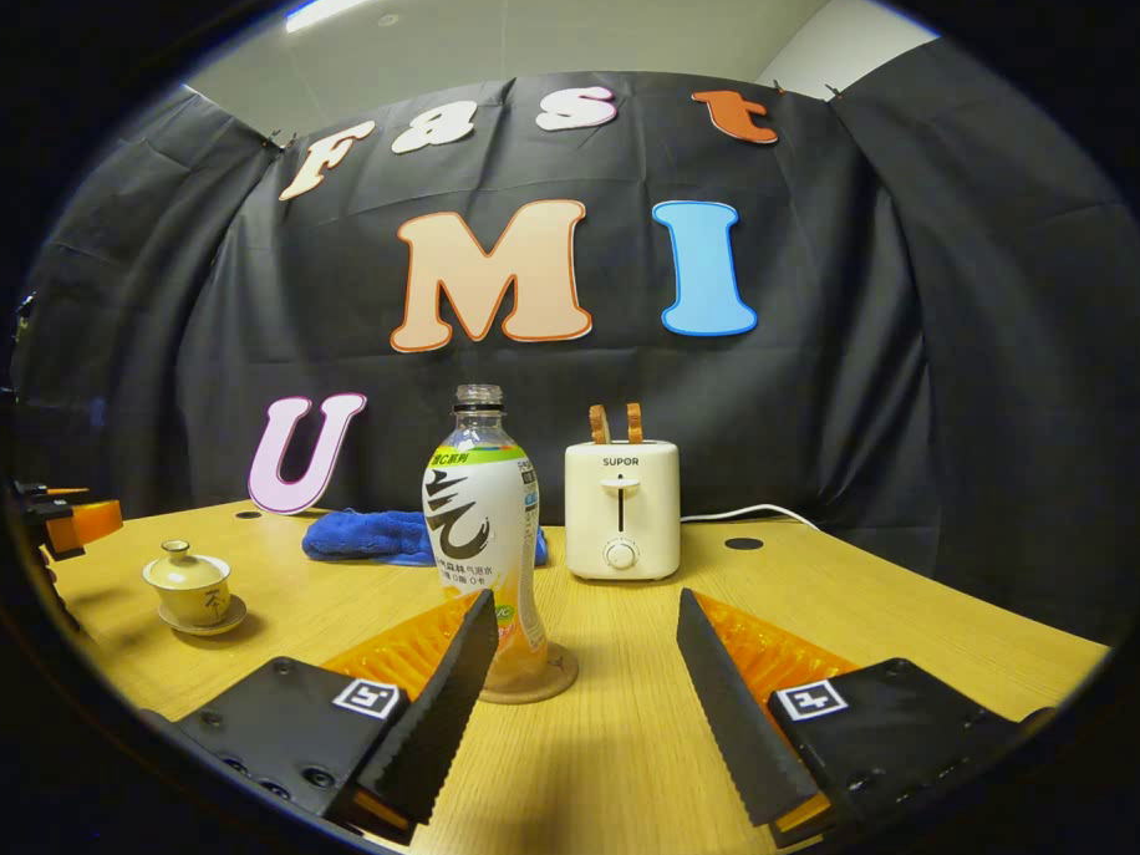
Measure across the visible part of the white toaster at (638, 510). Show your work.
Actual span: about 12.0 cm
Edge pixels: (565, 512), (679, 509)
Span in pixels = sqrt((679 - 565)^2 + (512 - 509)^2) = 114 px
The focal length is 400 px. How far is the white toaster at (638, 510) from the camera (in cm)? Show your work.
Depth = focal length * actual span / span in pixels = 400 * 12.0 / 114 = 42.1 cm
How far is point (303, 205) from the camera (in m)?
0.734
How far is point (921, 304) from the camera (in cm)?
52.6
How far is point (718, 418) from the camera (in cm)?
63.2
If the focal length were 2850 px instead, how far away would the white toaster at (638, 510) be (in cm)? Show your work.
Depth = focal length * actual span / span in pixels = 2850 * 12.0 / 114 = 300.0 cm
